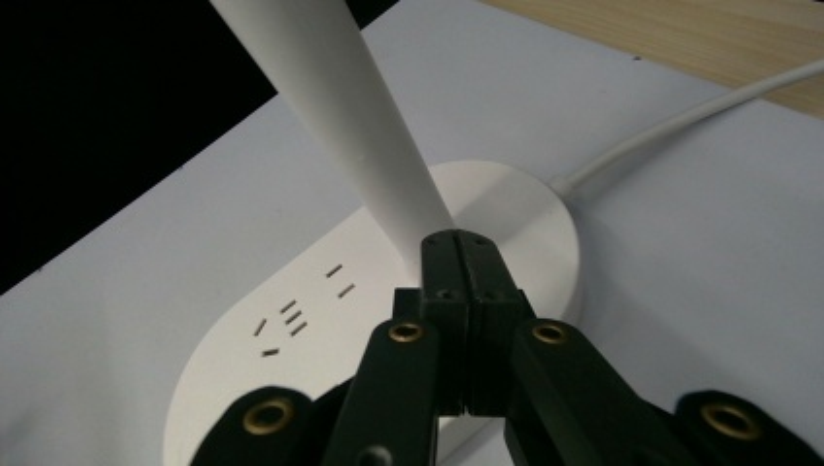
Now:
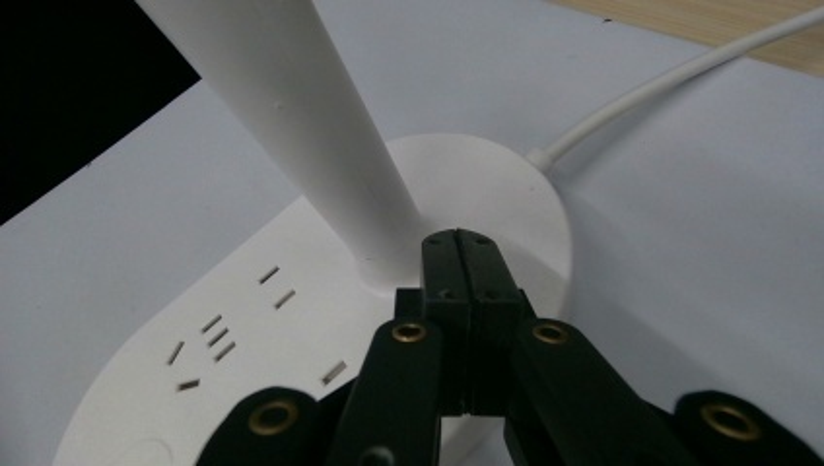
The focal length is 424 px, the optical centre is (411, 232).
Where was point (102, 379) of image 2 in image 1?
[204, 344]
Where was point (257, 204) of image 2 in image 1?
[321, 210]
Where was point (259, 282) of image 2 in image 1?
[326, 276]
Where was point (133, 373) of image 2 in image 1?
[227, 341]
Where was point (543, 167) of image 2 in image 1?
[563, 193]
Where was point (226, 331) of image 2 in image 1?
[299, 312]
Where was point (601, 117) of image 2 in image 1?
[621, 149]
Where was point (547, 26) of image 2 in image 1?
[582, 61]
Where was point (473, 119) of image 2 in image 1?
[509, 144]
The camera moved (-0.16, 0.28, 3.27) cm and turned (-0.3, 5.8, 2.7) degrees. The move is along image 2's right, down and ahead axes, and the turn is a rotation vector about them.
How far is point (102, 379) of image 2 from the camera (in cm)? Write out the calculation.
Same point in image 1: (204, 344)
Lens distortion: small
Without the rotation = (204, 344) rotated by (0.3, -5.8, -2.7) degrees = (154, 359)
Parallax in x = 154 − 102 = 52 px
Pixels from centre = 154 − 411 = -257 px
Depth = (focal length × move right − pixels from centre × move ahead) ÷ parallax = (424 × (-0.16) − (-257) × 3.27) ÷ 52 = (-67.84 − (-840.39)) ÷ 52 = 772.55 ÷ 52 = 14.9 cm
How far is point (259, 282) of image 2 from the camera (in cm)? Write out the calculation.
Same point in image 1: (326, 276)
Lens distortion: small
Without the rotation = (326, 276) rotated by (0.3, -5.8, -2.7) degrees = (283, 280)
Parallax in x = 283 − 259 = 24 px
Pixels from centre = 283 − 411 = -128 px
Depth = (focal length × move right − pixels from centre × move ahead) ÷ parallax = (424 × (-0.16) − (-128) × 3.27) ÷ 24 = (-67.84 − (-418.56)) ÷ 24 = 350.72 ÷ 24 = 14.6 cm
